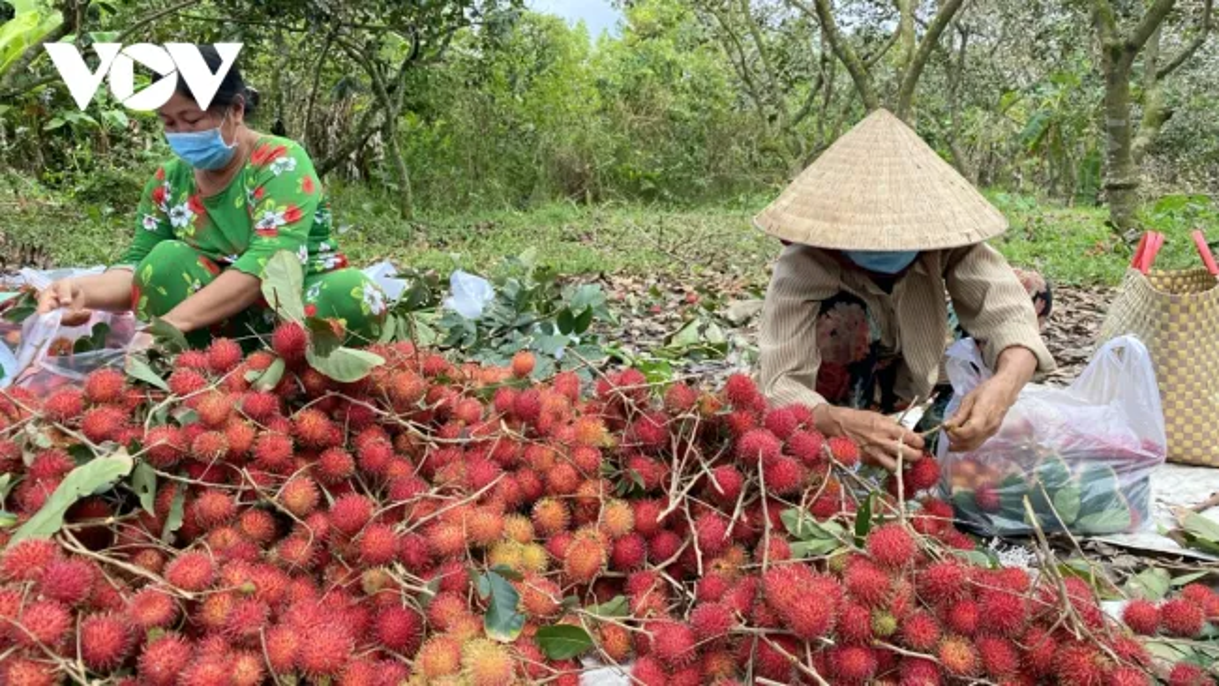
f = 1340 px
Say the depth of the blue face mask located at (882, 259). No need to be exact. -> 220 cm
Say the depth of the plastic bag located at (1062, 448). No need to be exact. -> 220 cm
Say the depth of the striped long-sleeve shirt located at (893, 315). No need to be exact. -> 233 cm
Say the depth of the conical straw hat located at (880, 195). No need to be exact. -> 212 cm
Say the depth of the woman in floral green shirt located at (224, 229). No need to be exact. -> 265 cm
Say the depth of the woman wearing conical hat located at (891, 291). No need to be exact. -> 231 cm
